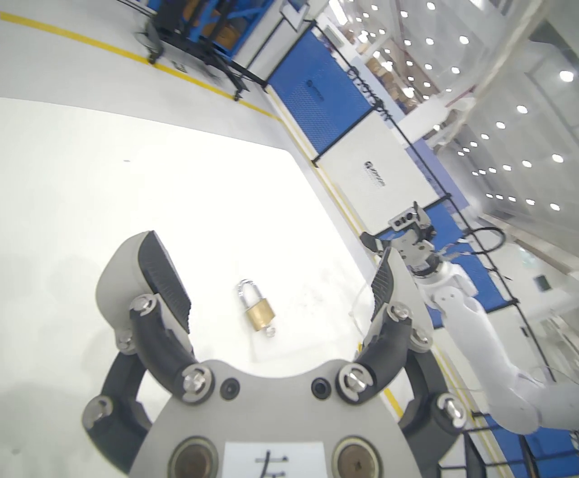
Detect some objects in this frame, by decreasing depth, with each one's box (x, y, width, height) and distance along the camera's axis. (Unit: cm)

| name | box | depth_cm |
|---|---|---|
| blue partition panel | [270, 32, 100, 121] | 291.6 |
| white partition panel | [318, 112, 120, 122] | 279.2 |
| white partition panel | [234, 0, 93, 80] | 264.1 |
| blue partition panel | [380, 202, 125, 126] | 251.4 |
| cardboard box | [183, 0, 58, 50] | 227.2 |
| brass padlock | [237, 279, 38, 58] | 32.5 |

